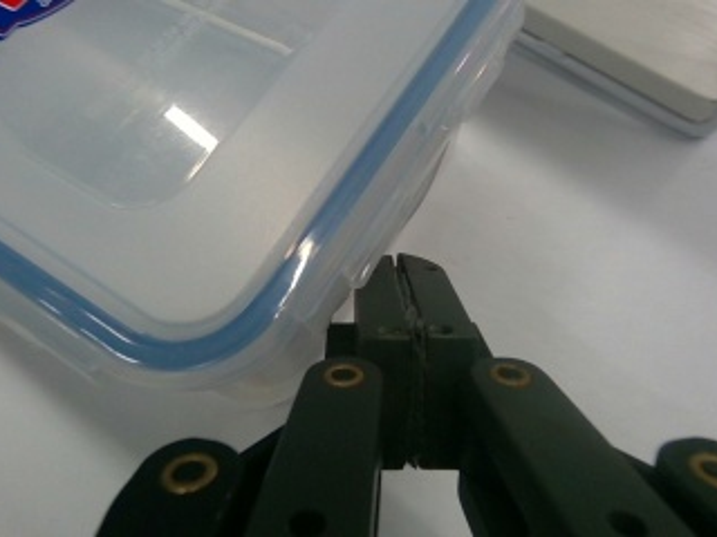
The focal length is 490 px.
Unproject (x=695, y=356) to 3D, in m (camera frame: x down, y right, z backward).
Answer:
(0.025, 0.094, -0.137)

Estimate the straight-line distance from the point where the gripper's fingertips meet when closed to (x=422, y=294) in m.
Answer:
0.02

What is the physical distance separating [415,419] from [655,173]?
13.3 centimetres

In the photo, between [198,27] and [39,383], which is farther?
[198,27]

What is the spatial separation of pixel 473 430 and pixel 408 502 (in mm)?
66

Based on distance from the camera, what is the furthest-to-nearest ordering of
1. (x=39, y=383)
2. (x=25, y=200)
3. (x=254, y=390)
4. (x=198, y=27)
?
(x=198, y=27) → (x=25, y=200) → (x=39, y=383) → (x=254, y=390)

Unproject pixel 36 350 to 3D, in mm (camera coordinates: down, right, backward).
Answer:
(24, -94, -141)

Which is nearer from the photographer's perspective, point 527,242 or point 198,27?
point 527,242

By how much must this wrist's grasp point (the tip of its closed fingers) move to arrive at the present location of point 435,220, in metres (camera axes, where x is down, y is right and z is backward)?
(-0.022, 0.017, -0.043)

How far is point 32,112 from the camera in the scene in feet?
0.58

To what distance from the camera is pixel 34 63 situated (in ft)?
0.60

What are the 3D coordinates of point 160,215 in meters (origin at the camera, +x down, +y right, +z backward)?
(-0.017, -0.064, -0.156)

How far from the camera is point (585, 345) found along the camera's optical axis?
0.455ft

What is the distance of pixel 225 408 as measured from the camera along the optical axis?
119 mm

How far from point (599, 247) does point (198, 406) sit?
12.5 centimetres

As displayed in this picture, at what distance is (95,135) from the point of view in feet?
0.56

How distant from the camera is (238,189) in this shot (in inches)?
6.34

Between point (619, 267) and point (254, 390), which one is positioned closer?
point (254, 390)

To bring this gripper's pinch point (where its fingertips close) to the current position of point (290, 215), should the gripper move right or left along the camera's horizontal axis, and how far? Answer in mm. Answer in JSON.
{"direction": "left", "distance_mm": 29}

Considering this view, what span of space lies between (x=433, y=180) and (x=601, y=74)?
7.0 centimetres

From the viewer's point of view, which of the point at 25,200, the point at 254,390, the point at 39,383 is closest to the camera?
the point at 254,390

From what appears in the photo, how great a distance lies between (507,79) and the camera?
0.580ft

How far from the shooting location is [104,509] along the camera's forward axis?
0.407 feet

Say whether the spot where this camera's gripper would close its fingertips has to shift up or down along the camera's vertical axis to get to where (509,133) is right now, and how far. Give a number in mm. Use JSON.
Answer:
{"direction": "up", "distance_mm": 53}

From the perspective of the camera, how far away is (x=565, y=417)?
61 mm

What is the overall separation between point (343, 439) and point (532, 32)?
16.8 centimetres

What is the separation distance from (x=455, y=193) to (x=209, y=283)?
8.2cm
